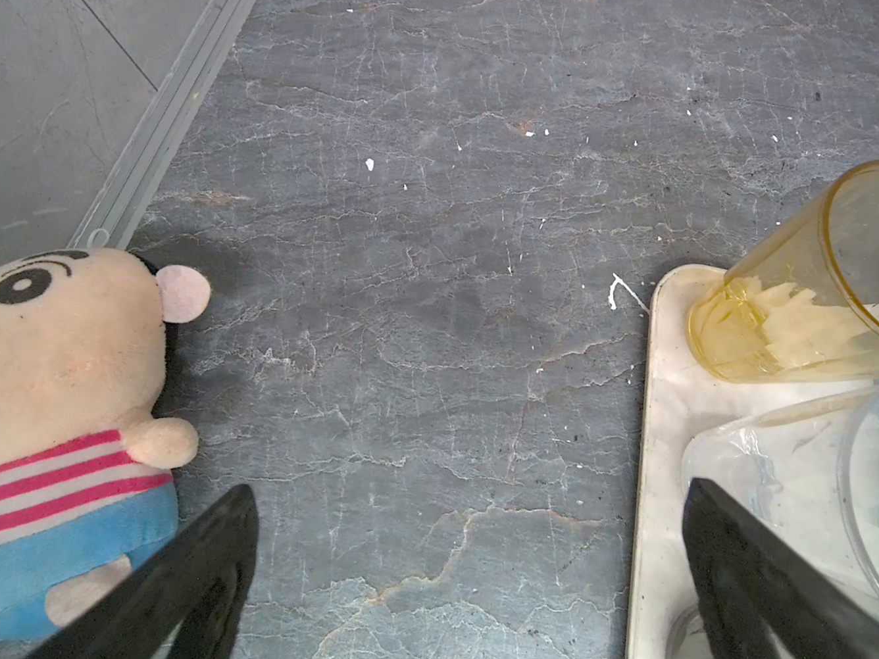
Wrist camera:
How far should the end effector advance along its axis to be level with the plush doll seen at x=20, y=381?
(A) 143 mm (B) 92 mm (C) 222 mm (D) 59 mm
B
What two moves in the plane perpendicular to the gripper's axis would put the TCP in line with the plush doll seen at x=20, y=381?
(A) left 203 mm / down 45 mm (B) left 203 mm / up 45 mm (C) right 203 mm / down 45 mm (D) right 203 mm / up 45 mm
A
